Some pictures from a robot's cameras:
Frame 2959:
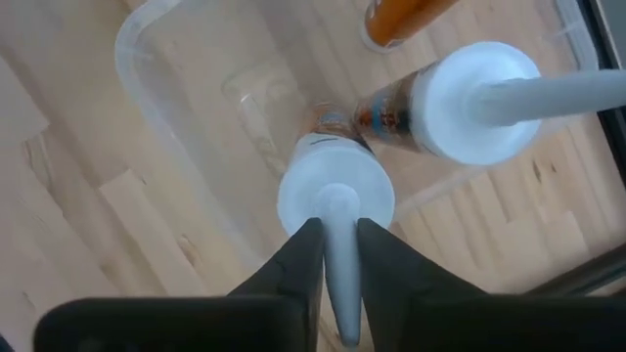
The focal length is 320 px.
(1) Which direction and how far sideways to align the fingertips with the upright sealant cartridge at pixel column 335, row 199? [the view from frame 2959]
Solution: left 0.2 cm
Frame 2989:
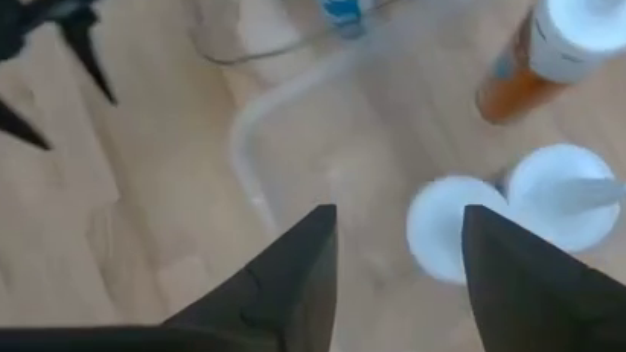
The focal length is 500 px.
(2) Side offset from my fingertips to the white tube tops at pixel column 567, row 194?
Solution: right 7.9 cm
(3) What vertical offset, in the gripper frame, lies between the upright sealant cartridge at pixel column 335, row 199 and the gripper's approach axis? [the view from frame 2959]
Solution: up 0.9 cm
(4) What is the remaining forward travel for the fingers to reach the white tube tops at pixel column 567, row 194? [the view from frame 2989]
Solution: 9.2 cm
